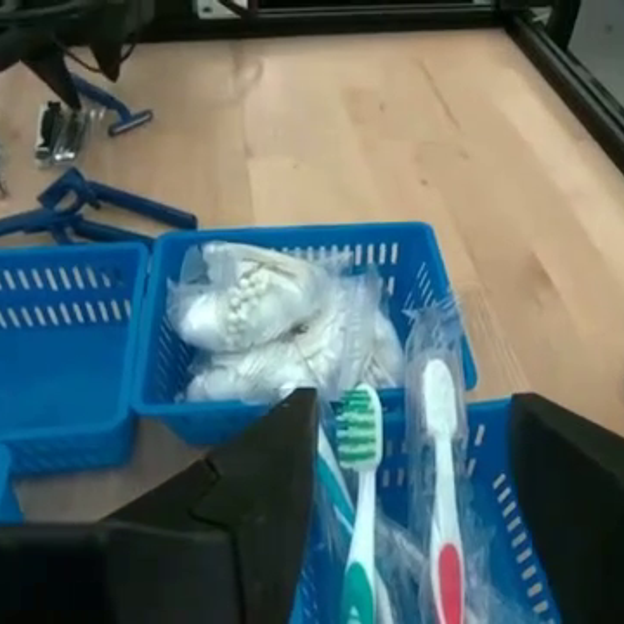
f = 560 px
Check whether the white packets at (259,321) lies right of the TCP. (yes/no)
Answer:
No.
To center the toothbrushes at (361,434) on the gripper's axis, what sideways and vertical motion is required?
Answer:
Aiming the tool tip at the toothbrushes at (361,434) without moving forward requires 0.9 cm left and 5.7 cm down.
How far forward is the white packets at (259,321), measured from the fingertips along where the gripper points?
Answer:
The along-axis distance from the fingertips to the white packets at (259,321) works out to 12.5 cm.
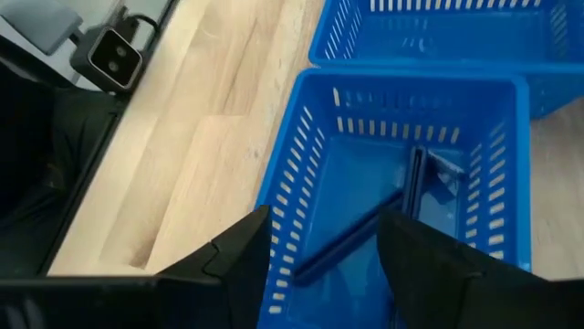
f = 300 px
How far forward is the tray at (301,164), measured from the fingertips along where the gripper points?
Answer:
The along-axis distance from the fingertips to the tray at (301,164) works out to 6.2 cm.
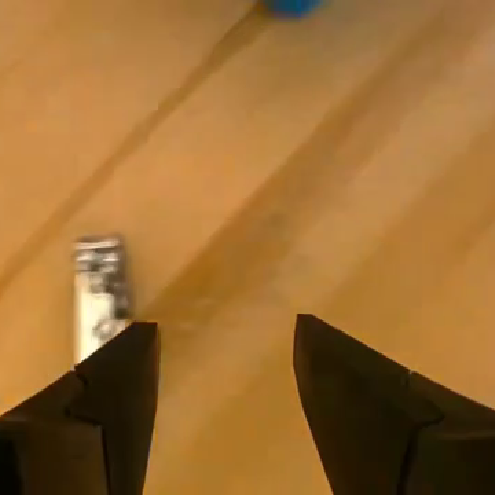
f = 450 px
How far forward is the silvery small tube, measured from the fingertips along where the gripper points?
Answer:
The along-axis distance from the fingertips to the silvery small tube works out to 5.4 cm.
